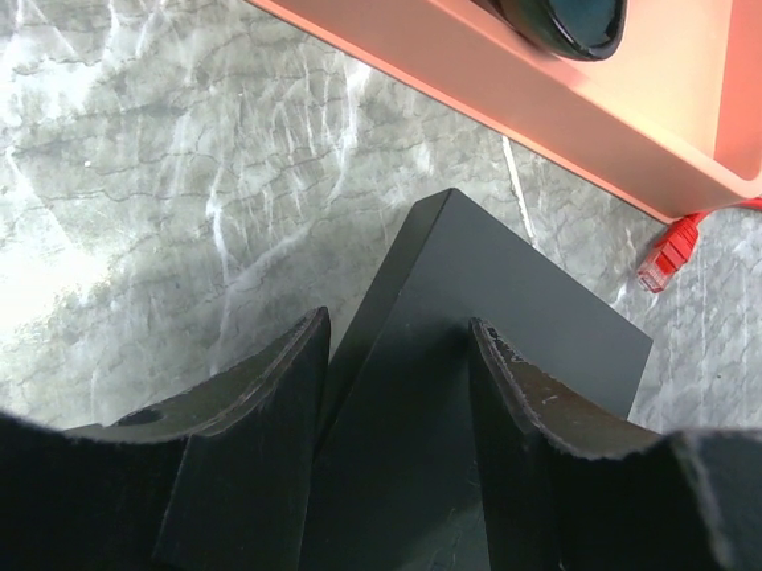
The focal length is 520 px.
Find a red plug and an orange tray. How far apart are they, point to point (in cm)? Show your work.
Red plug: pixel (671, 250), depth ~ 20.9 cm
Orange tray: pixel (695, 19), depth ~ 23.2 cm
Offset across the image ~ 10.8 cm
Depth offset = 23.2 - 20.9 = 2.3 cm
Distance = sqrt(offset across the image**2 + depth offset**2) = sqrt(10.8**2 + 2.3**2) = 11.0 cm
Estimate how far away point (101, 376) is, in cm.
13.0
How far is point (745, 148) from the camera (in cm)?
21.8
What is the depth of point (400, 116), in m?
0.18
